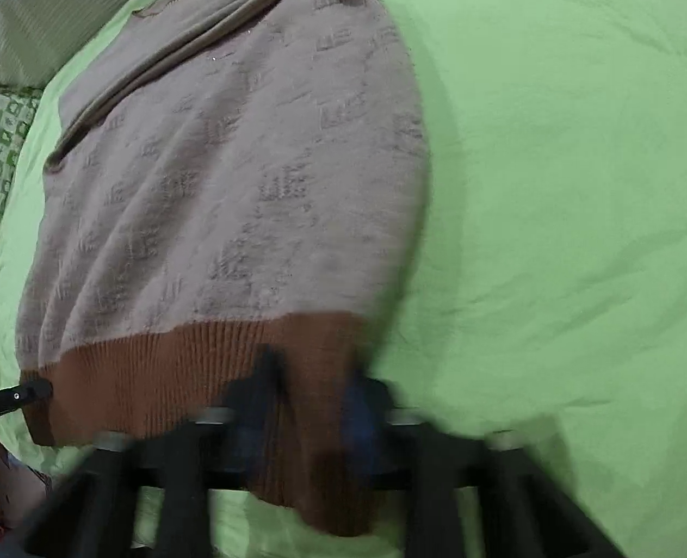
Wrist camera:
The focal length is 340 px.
Give the pixel coordinates of a beige-grey knitted sweater.
(229,153)
Tell me how far into the scene the spot at pixel (446,67) sits, measured from the camera.
15.2 cm
Locate a green bedsheet and estimate the distance from the camera (centimeters).
(554,179), 12.2 cm
How far would I have to move to get from the spot at pixel (420,383) to the spot at pixel (237,240) in a straight line?
10.1 cm
